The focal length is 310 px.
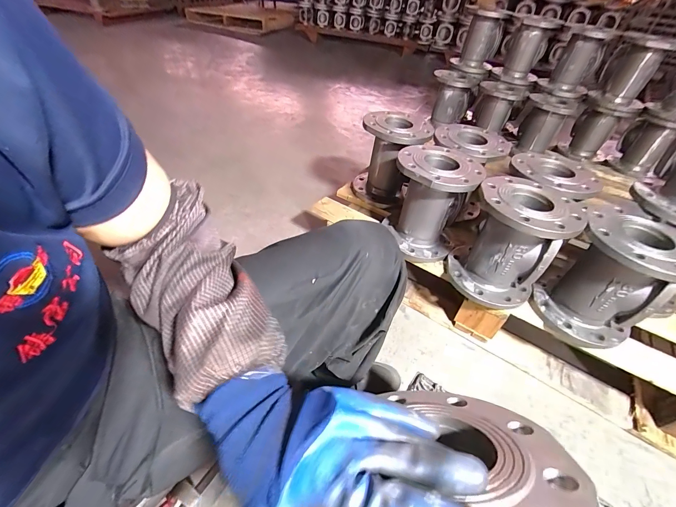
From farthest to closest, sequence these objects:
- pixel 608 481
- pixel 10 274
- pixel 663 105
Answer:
1. pixel 663 105
2. pixel 608 481
3. pixel 10 274

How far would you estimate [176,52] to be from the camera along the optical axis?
7.323ft

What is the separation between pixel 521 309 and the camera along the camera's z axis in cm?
68.1

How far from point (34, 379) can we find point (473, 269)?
2.318ft

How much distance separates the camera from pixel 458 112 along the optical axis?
142.3 cm

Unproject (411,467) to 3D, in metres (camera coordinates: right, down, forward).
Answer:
(0.047, 0.136, 0.197)

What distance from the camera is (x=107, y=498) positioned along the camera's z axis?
277 mm

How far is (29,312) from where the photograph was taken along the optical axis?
0.528 feet

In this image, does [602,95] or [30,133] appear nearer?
[30,133]

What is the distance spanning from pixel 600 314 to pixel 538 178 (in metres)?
0.302

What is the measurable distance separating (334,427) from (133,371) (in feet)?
0.713

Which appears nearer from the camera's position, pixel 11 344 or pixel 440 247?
pixel 11 344

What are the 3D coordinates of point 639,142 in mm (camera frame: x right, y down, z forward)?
(1197, -442, 1226)

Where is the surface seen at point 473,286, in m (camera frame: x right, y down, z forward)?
(0.309, 0.075, 0.704)

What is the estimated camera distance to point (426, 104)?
7.045ft

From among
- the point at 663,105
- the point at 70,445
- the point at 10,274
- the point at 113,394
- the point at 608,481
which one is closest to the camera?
the point at 10,274

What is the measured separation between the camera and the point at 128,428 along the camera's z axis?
0.934ft

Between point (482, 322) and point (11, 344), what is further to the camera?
point (482, 322)

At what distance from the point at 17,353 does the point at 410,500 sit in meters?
0.224

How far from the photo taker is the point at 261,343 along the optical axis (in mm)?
245

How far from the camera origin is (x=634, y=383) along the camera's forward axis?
71.6 centimetres

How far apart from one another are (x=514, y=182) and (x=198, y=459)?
732 mm

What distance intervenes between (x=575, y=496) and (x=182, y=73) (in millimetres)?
2525
